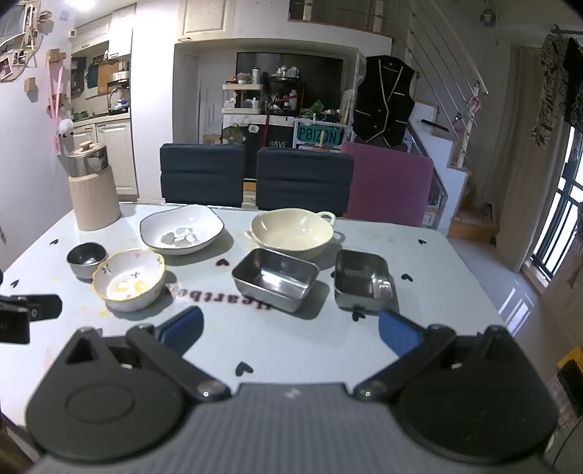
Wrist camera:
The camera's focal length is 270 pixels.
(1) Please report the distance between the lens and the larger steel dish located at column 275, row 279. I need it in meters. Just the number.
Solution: 0.52
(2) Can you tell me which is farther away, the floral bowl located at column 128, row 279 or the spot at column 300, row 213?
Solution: spot at column 300, row 213
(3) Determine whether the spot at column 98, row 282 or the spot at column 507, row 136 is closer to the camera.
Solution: spot at column 98, row 282
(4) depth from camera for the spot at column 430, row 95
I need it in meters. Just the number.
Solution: 1.72
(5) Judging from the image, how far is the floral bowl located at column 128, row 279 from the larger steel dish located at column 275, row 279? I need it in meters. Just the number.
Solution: 0.29
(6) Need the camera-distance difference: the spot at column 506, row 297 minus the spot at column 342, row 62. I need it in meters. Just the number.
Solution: -0.28
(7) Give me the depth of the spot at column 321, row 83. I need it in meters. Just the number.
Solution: 2.10
